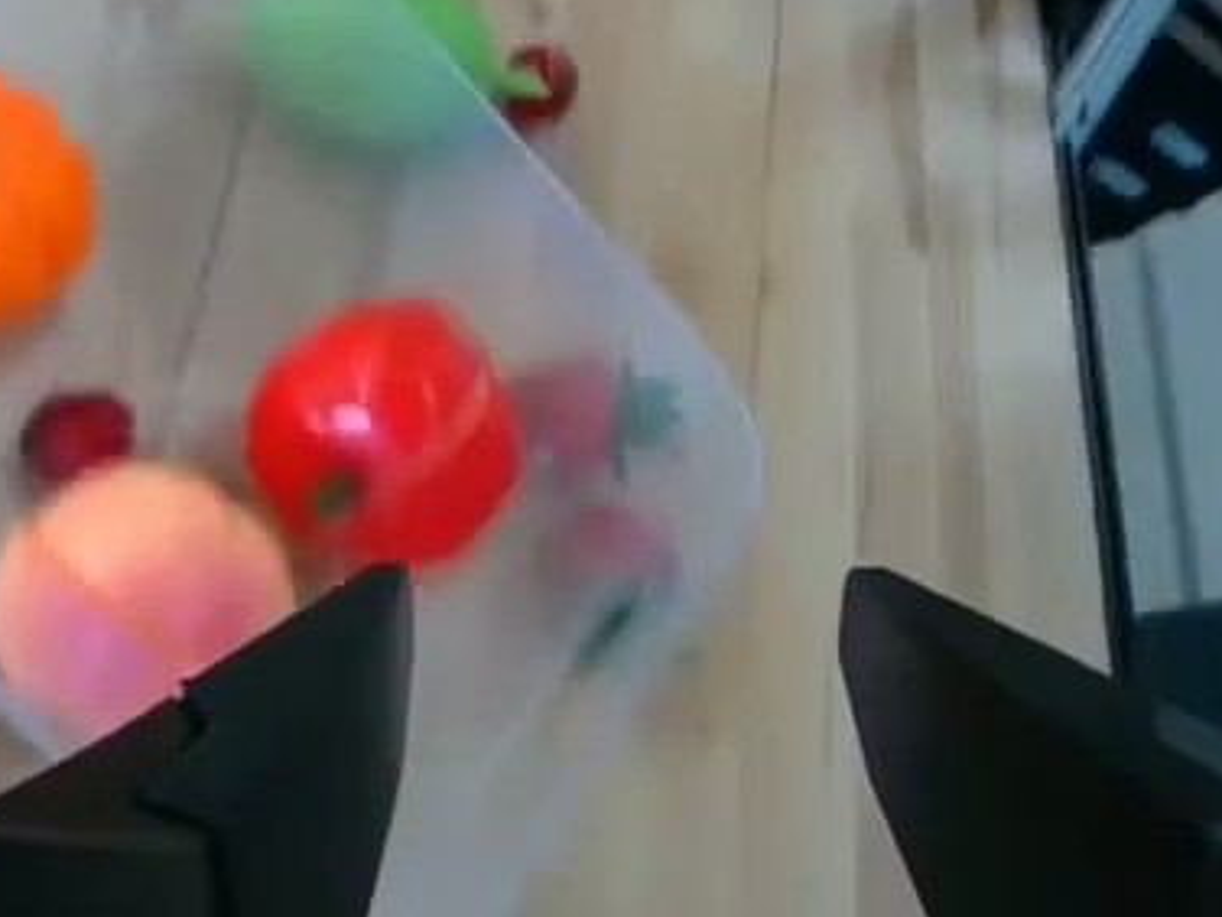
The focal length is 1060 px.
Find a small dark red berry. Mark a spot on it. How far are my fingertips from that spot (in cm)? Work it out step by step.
Where the fingertips would meet: at (633, 611), depth ≈ 11.0 cm
Small dark red berry: at (73, 434), depth ≈ 20.5 cm
Forward = object depth - fingertip depth = 20.5 - 11.0 = 9.5 cm
Right of the fingertips ≈ -10.0 cm
Down from the fingertips ≈ -1.8 cm
Straight-line distance = √(forward² + right² + down²) = √(9.5² + (-10.0)² + (-1.8)²) = 13.9 cm
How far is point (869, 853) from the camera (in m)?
0.315
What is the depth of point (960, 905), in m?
0.083
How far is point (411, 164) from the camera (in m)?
0.300
